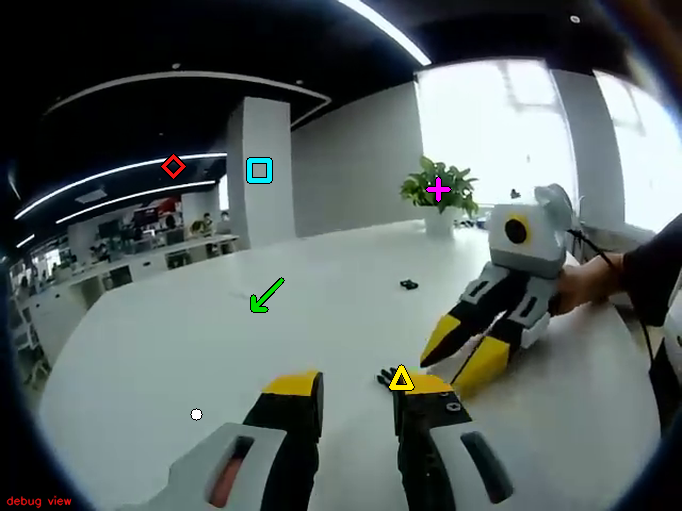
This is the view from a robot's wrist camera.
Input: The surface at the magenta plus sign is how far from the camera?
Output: 0.912 m
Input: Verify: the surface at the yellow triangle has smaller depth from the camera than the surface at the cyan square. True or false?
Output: True
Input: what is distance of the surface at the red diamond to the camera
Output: 3.622 m
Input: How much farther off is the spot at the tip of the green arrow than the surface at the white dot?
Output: 0.206 m
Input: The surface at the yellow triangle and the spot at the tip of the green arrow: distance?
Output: 0.287 m
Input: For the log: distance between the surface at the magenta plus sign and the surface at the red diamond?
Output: 5.602 m
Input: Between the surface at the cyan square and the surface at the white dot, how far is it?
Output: 3.320 m
